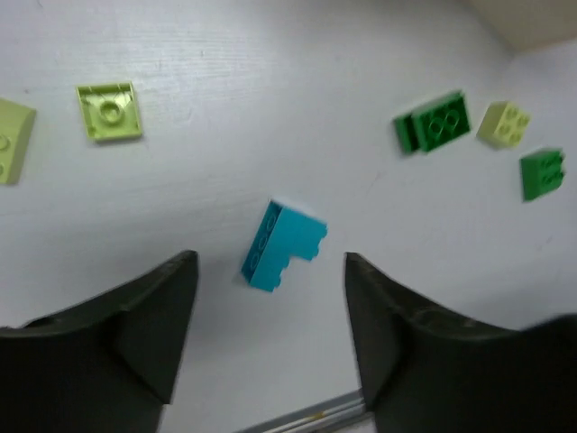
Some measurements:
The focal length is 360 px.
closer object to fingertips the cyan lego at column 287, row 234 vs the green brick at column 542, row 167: The cyan lego
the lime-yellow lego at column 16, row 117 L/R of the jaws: Left
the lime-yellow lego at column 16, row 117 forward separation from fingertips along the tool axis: 0.09 meters
